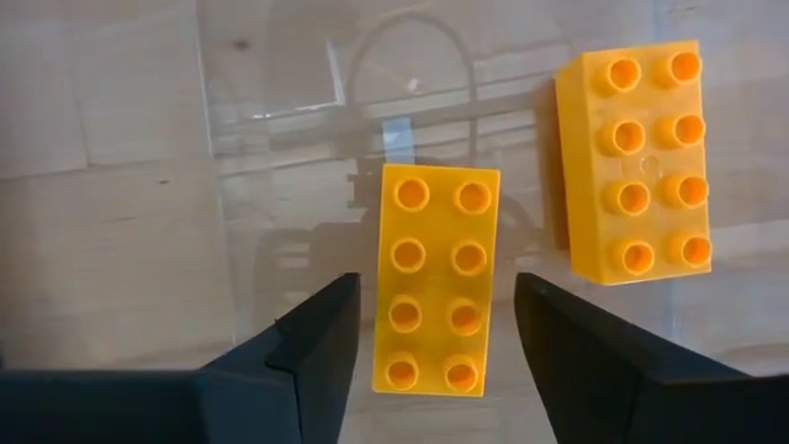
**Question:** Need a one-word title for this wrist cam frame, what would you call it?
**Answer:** Bricks

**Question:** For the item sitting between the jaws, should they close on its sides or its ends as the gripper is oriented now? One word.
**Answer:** Sides

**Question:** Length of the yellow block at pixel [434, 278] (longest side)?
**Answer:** Roughly 0.063 m.

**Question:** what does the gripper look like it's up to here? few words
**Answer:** lining up to grasp a toy brick

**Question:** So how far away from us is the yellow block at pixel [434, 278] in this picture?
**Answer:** Roughly 0.109 m.

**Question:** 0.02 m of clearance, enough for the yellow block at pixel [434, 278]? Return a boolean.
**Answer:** False

